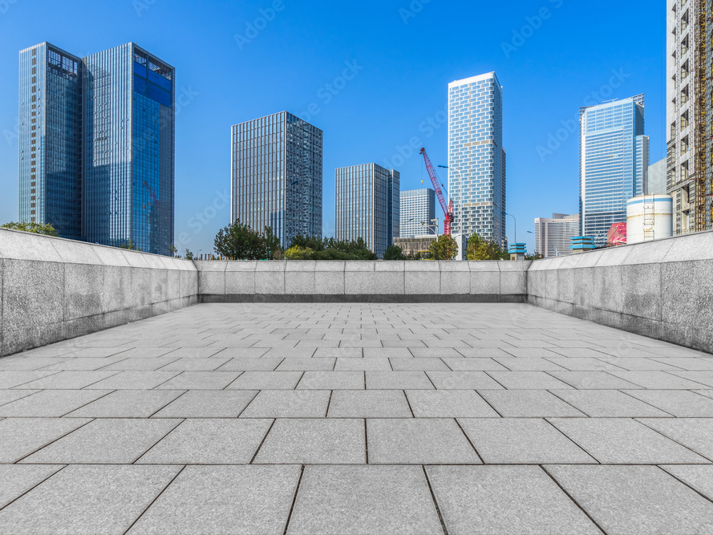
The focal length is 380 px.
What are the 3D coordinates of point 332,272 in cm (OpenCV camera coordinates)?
(-92, 19, 1479)

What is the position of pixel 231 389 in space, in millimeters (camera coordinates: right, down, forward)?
(-1356, 1326, 4164)

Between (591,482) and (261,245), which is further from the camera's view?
(261,245)

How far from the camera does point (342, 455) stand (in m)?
2.66

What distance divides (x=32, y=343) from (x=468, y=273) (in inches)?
506

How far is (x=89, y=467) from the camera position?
100.0 inches

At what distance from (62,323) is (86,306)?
77 centimetres

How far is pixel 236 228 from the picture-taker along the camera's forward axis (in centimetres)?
7013

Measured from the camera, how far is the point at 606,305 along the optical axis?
28.9 ft

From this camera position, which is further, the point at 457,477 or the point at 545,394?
the point at 545,394

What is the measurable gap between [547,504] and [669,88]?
69.2m

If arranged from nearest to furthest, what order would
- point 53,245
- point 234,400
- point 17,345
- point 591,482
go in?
point 591,482 → point 234,400 → point 17,345 → point 53,245

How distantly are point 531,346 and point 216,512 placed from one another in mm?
5833

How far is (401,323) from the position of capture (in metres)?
9.24

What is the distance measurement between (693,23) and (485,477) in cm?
6400

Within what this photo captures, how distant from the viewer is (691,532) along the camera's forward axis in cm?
186

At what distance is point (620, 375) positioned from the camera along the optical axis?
464 centimetres

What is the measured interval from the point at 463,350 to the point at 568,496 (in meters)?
4.04

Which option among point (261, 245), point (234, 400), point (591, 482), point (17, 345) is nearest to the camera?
point (591, 482)

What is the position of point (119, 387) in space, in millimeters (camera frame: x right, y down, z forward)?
(-2597, 1323, 4231)

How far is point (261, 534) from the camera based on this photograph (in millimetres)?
1875

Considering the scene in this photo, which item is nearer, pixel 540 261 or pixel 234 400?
pixel 234 400

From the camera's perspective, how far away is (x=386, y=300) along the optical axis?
49.0 ft
